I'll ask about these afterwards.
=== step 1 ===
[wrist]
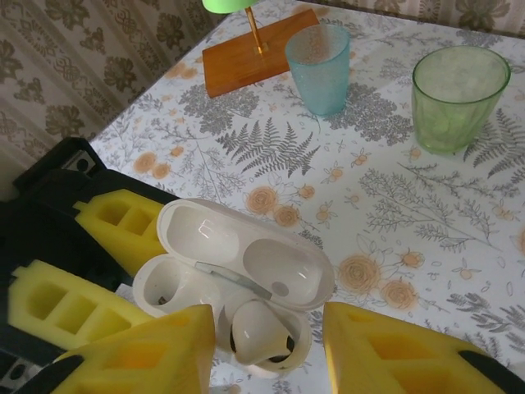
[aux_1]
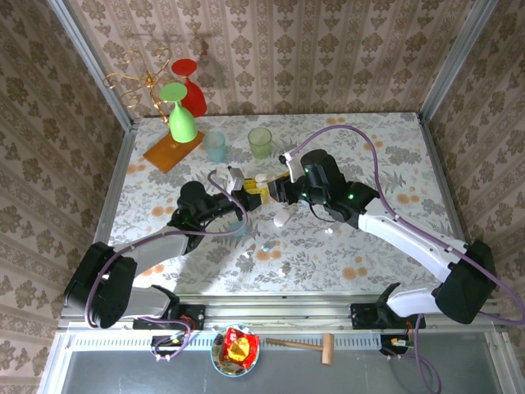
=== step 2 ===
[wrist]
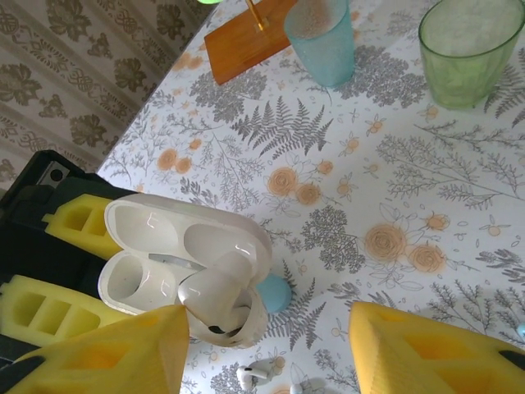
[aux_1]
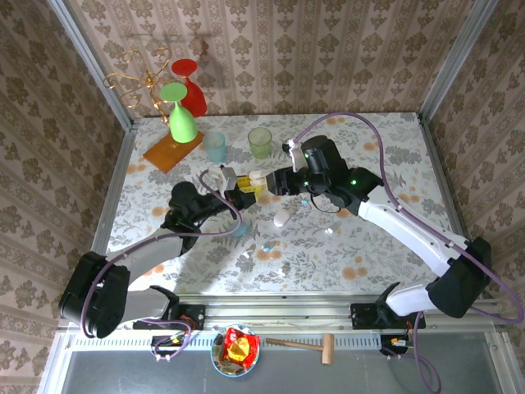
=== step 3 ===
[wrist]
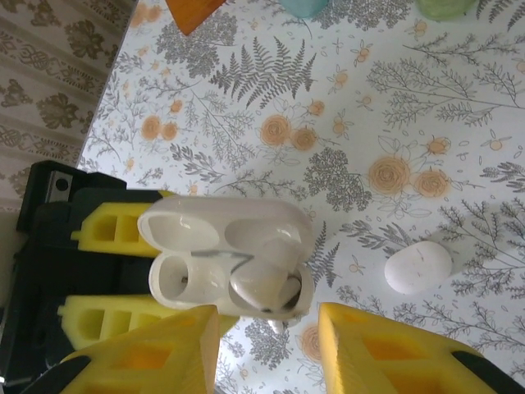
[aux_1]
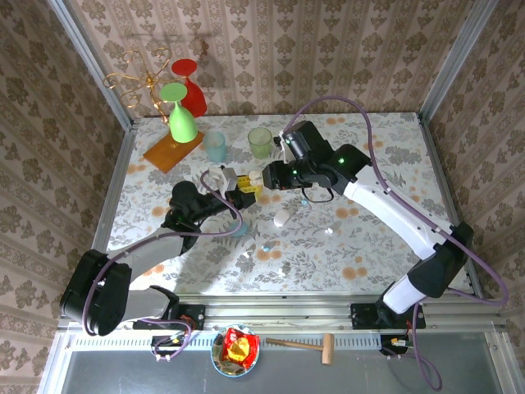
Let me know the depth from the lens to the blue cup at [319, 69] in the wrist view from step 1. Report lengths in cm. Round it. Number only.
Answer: 37
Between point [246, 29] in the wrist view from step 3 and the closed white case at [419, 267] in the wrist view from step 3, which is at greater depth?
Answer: point [246, 29] in the wrist view from step 3
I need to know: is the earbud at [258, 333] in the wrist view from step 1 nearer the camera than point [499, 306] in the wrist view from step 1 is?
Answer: yes
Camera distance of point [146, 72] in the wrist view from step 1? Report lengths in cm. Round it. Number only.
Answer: 68
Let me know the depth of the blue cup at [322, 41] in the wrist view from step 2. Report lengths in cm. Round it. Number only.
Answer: 36
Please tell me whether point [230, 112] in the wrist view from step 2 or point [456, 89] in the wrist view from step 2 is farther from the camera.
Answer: point [230, 112] in the wrist view from step 2
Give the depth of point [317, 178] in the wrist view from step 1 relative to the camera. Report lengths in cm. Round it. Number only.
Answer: 40
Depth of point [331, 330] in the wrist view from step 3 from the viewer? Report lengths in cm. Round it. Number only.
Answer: 8
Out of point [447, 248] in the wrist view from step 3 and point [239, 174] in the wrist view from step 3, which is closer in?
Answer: point [447, 248] in the wrist view from step 3
